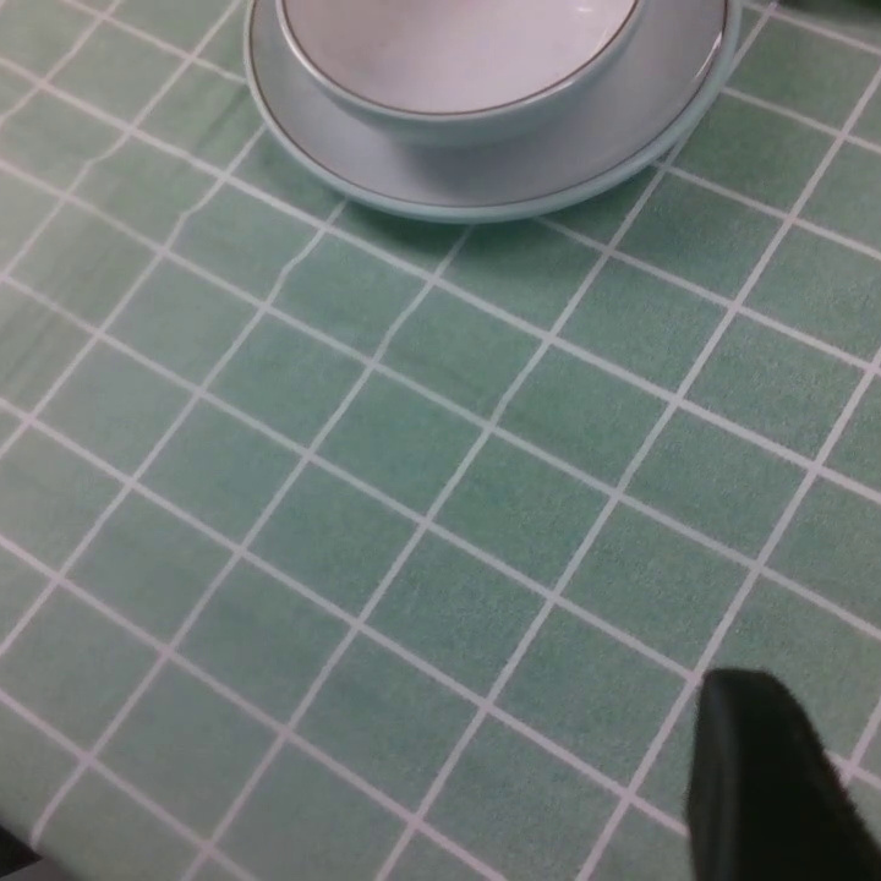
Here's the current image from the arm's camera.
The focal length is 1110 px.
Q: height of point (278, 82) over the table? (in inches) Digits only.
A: 0.6
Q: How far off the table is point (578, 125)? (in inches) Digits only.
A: 0.7
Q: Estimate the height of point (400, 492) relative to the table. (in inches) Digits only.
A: 0.0
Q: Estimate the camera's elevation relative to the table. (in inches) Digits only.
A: 13.4
